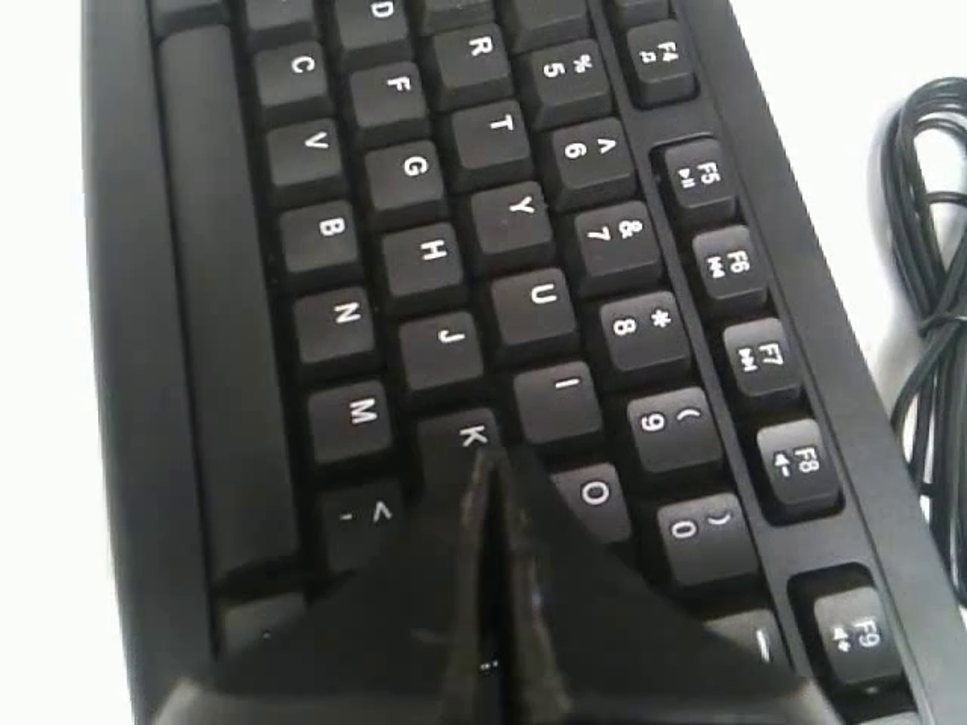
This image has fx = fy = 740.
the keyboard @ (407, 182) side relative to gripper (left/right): left
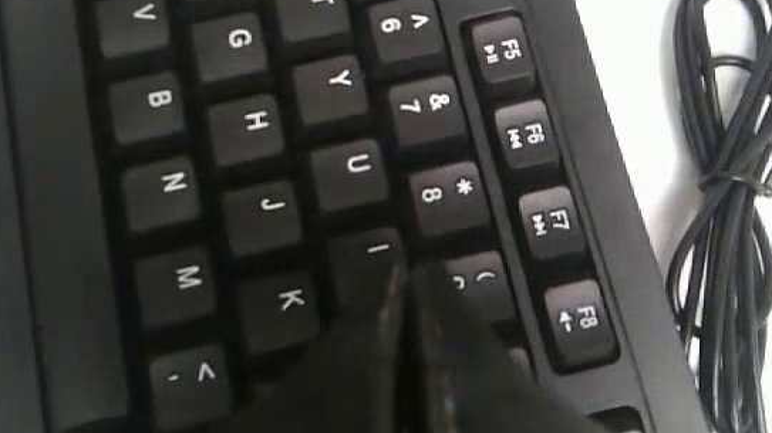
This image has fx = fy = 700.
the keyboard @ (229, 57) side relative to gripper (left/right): left
